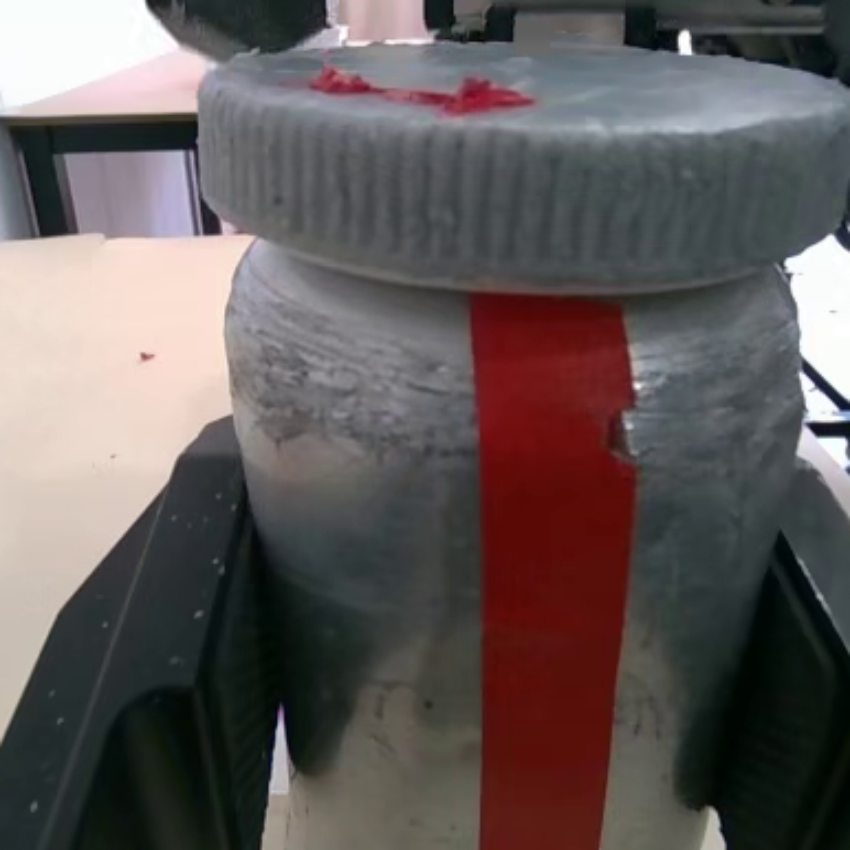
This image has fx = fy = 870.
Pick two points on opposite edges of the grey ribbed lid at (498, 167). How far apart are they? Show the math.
Real size ≈ 4.7 cm
Edges: (201, 160), (849, 176)
Size in pixels = √((849 − 201)² + (176 − 160)²) = 648 px
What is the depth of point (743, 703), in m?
0.071
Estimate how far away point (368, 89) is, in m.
0.062
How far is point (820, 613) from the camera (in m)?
0.062
